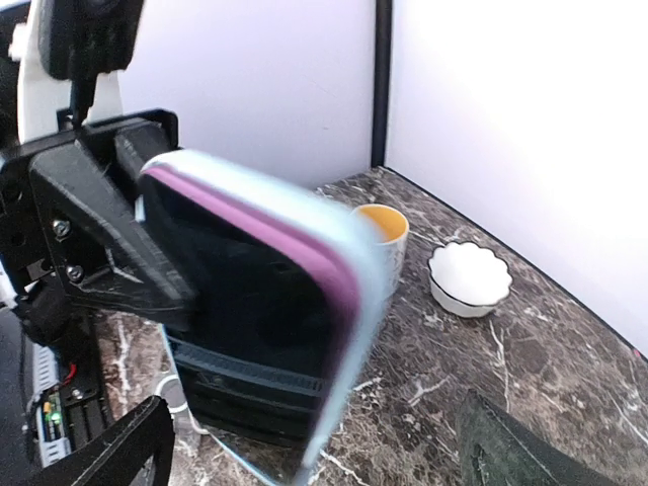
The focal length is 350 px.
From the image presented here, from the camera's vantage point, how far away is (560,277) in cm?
53.0

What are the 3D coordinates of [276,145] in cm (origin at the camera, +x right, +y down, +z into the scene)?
(-7.9, -20.7, 70.6)

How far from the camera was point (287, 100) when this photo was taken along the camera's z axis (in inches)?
26.08

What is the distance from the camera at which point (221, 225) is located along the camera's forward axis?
70 mm

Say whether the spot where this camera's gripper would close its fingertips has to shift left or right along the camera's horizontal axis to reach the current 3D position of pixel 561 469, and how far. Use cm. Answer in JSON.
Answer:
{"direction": "right", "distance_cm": 5.2}

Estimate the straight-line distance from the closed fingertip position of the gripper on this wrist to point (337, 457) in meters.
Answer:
0.31

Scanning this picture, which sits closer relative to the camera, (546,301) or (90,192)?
(90,192)

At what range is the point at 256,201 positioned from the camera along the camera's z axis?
0.07 m

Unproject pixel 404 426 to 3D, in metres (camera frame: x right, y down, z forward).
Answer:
(0.107, 0.218, 0.366)

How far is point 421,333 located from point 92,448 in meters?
0.46

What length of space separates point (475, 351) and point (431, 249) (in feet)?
0.71

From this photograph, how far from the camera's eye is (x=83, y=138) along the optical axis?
0.11m

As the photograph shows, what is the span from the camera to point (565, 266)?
0.52 metres

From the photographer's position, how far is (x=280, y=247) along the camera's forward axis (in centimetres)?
6.4

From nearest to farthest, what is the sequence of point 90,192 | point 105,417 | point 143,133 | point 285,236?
1. point 285,236
2. point 90,192
3. point 143,133
4. point 105,417

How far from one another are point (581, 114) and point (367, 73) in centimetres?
47.9

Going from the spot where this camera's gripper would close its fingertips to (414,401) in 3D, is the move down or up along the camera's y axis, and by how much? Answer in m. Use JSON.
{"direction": "down", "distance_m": 0.144}

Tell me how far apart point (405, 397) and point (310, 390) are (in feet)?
1.21

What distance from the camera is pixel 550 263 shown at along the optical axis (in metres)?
0.54

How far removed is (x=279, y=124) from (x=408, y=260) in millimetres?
374

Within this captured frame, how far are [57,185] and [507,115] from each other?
0.64 m

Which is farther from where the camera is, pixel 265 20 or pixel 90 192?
pixel 265 20

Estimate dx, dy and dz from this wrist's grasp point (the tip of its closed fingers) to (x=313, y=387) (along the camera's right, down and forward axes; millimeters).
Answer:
(-1, -17, -13)

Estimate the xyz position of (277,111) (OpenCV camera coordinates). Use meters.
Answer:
(-0.074, -0.266, 0.663)

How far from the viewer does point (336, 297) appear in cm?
6.1

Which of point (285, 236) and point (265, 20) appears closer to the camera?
point (285, 236)

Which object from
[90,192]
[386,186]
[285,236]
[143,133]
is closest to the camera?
[285,236]
